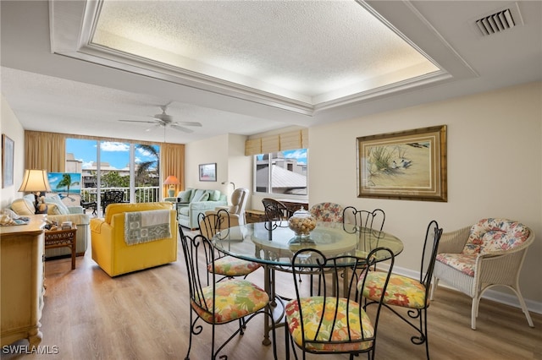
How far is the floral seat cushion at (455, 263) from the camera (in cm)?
253.4
